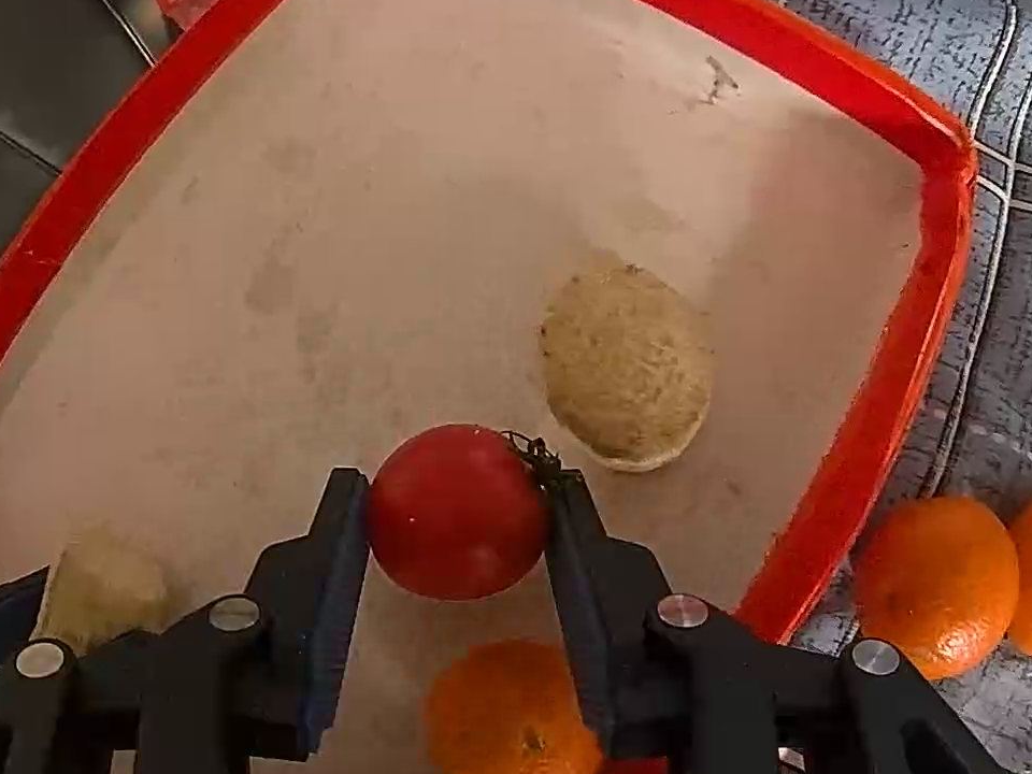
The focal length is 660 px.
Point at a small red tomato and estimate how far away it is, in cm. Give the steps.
Pixel: (455, 502)
Opposite edges: (411, 437), (493, 592)
Apparent size = √((493 − 411)² + (592 − 437)²) = 175 px
Physical size ≈ 3.0 cm
Distance = focal length × physical size ÷ apparent size = 660 × 3.0 ÷ 175 = 11.3 cm
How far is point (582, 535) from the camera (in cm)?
9.7
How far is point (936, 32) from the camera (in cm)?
14.0
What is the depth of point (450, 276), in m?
0.159
